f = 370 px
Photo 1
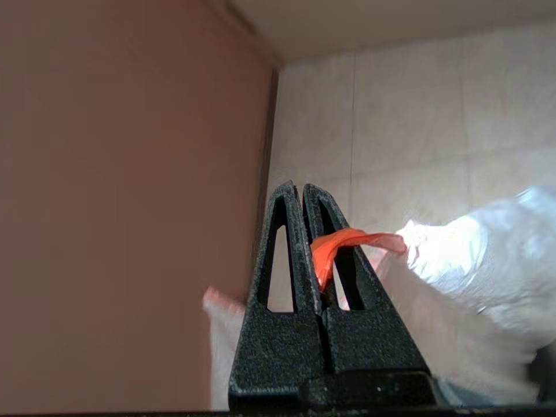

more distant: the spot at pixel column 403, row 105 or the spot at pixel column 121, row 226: the spot at pixel column 403, row 105
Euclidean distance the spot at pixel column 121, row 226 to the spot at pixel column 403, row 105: 78.3 centimeters
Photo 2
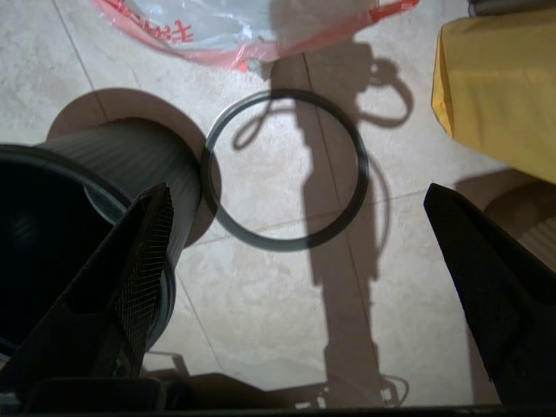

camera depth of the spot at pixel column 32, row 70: 53.0 centimeters
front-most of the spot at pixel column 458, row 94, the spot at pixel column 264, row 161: the spot at pixel column 458, row 94
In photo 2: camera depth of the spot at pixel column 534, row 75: 31.8 centimeters
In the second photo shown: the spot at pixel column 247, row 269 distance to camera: 65.5 centimeters
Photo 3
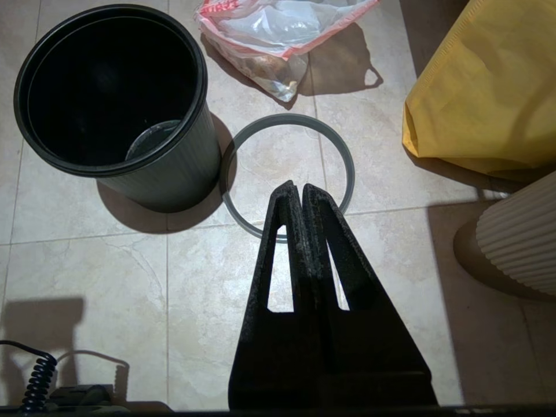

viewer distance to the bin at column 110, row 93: 62.7 centimeters
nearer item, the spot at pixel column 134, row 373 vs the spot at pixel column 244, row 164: the spot at pixel column 134, row 373
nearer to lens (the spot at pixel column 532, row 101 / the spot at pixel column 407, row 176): the spot at pixel column 532, row 101
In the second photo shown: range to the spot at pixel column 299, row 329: 70.6 centimeters
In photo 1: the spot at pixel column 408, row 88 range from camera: 102.8 centimeters
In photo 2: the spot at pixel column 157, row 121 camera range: 55.4 centimeters
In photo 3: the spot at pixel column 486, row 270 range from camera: 59.8 centimeters
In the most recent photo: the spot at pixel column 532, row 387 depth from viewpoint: 60.1 centimeters
